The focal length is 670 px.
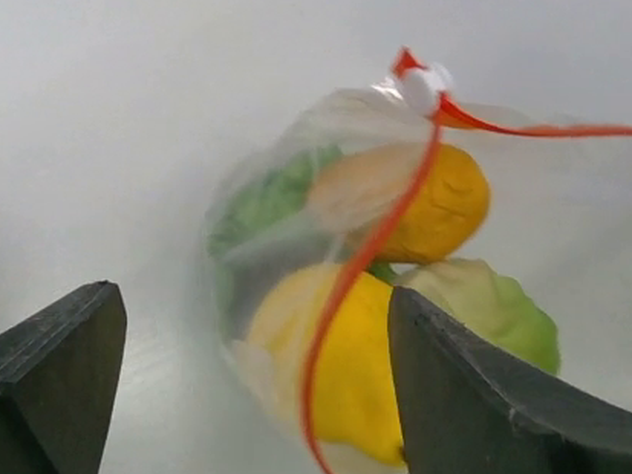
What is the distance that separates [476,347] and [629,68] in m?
0.573

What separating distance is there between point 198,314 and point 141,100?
0.500ft

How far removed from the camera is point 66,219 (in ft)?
1.344

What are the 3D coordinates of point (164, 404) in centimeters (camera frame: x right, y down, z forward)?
(-9.2, 10.1, 39.8)

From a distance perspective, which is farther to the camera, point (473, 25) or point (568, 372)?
point (473, 25)

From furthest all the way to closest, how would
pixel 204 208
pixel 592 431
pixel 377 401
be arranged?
pixel 204 208 > pixel 377 401 > pixel 592 431

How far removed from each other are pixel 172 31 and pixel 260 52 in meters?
0.066

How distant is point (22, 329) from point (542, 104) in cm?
51.5

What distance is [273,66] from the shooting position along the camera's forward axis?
0.485m

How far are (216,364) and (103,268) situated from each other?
93 millimetres

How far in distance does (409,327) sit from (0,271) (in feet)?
1.105

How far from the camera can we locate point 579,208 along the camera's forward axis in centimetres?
53.3

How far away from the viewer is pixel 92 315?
12.3cm

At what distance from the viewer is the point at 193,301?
0.421m

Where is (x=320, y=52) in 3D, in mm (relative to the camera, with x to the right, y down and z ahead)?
(3, -140, 501)

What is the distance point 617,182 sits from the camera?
552 millimetres

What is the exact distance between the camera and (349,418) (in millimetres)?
262

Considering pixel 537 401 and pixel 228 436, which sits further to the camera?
pixel 228 436

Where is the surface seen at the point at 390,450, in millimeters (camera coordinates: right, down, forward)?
(28, 81, 257)

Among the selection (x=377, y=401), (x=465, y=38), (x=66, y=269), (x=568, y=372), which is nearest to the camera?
(x=377, y=401)

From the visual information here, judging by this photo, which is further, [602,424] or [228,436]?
[228,436]

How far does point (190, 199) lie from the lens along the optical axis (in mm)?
438

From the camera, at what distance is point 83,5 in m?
0.453
